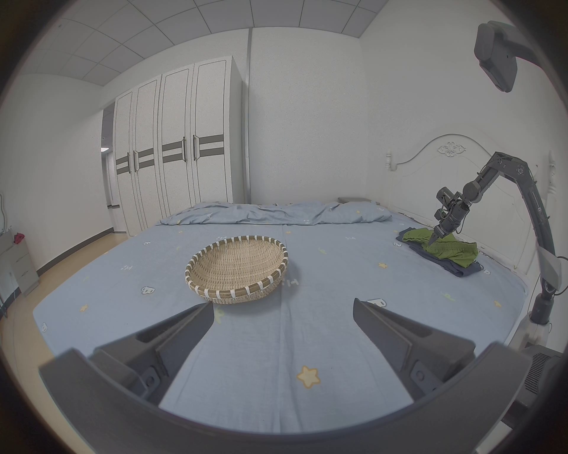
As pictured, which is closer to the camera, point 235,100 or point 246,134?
point 235,100

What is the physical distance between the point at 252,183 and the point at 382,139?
159.7 cm

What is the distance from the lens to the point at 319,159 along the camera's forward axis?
1.778 metres

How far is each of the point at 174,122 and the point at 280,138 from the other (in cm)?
116.3

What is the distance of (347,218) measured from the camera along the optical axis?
0.920 meters

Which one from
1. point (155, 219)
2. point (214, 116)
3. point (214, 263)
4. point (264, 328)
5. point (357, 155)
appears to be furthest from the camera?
point (357, 155)

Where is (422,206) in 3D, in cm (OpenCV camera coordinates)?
(106.5, -16.4, 92.3)

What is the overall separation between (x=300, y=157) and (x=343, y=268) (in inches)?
64.04

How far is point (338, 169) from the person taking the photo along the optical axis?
1823mm

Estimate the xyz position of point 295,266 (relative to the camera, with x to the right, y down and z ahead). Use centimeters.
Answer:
(3.9, 12.4, 48.5)

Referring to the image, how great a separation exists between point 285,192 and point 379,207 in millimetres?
1131

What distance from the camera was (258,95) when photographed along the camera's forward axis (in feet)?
4.846

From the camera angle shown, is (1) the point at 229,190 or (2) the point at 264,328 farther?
(1) the point at 229,190

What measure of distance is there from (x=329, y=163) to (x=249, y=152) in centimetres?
99.1

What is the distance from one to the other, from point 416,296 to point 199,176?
1648 mm

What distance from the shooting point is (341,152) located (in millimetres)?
1752

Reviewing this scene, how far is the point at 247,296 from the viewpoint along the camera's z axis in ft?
0.938

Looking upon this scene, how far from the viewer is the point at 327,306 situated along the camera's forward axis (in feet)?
1.054

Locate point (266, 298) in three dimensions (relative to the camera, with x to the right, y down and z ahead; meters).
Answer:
(-0.041, 0.169, 0.348)

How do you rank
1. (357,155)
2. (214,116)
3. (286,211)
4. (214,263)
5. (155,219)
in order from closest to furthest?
(214,263)
(286,211)
(214,116)
(155,219)
(357,155)

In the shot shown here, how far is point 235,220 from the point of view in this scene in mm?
897

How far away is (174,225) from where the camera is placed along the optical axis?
2.881ft

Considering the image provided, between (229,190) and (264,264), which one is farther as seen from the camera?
(229,190)
